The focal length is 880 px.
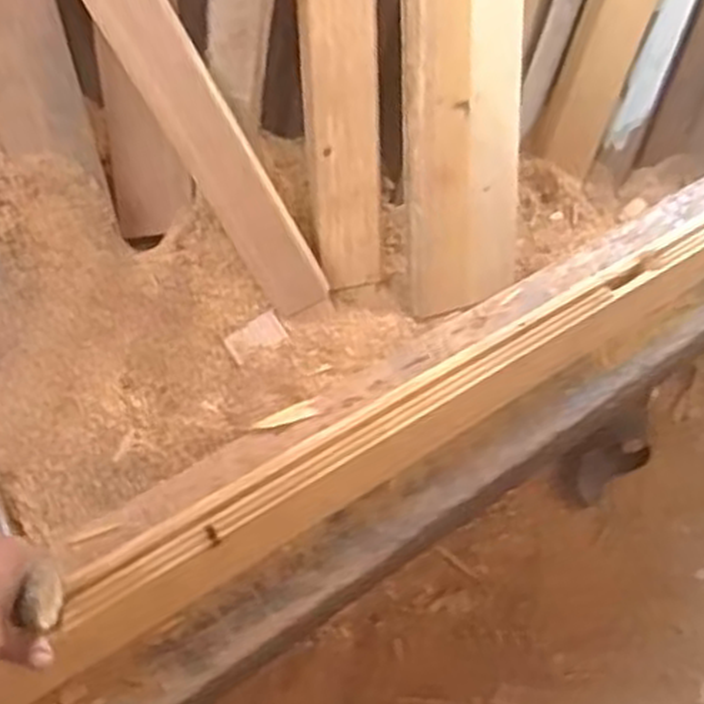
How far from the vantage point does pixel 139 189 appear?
129.9 cm

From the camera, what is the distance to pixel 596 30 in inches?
65.32

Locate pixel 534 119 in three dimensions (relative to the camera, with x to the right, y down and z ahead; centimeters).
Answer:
(36.0, -45.8, 175.9)

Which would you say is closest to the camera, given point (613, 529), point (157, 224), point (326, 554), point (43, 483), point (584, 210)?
point (326, 554)

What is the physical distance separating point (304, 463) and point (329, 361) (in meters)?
0.530

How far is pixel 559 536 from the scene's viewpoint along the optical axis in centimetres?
154.0

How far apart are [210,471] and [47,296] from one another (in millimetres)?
538

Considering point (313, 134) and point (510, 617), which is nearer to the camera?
point (313, 134)

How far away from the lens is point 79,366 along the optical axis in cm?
123.0

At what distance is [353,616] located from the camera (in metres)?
1.379

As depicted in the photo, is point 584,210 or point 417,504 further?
point 584,210

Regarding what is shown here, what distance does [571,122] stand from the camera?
1753mm

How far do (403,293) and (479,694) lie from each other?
0.639 meters

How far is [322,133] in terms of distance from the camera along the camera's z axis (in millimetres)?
1229

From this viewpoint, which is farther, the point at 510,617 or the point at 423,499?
the point at 510,617

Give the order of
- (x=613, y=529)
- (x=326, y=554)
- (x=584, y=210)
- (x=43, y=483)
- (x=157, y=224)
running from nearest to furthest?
1. (x=326, y=554)
2. (x=43, y=483)
3. (x=157, y=224)
4. (x=613, y=529)
5. (x=584, y=210)

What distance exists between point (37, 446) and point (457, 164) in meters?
0.713

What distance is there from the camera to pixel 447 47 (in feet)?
4.018

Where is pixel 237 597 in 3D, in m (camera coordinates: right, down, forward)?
(-0.098, 0.211, 0.751)

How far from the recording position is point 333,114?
1.228 meters

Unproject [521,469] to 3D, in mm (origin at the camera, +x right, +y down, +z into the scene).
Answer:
(175, 122, 910)

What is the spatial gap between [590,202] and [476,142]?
0.553 meters

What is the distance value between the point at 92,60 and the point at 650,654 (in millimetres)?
1246
